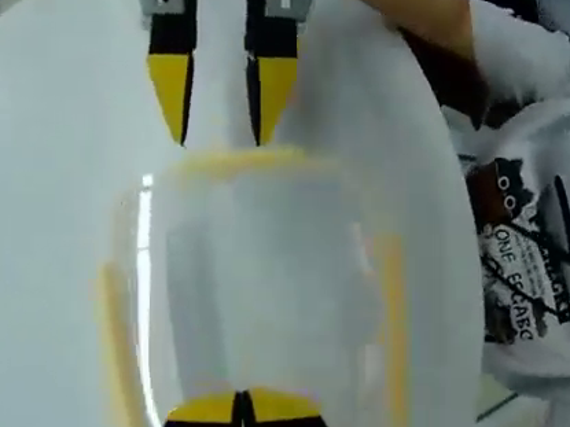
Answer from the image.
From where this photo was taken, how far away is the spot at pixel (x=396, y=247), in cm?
It's 21.8 cm away.

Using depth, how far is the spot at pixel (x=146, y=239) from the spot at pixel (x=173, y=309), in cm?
5.7 cm or so.

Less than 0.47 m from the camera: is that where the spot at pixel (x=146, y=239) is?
yes

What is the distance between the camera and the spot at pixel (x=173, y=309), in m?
Roughly 0.188 m.

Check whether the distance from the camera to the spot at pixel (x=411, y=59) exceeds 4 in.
yes

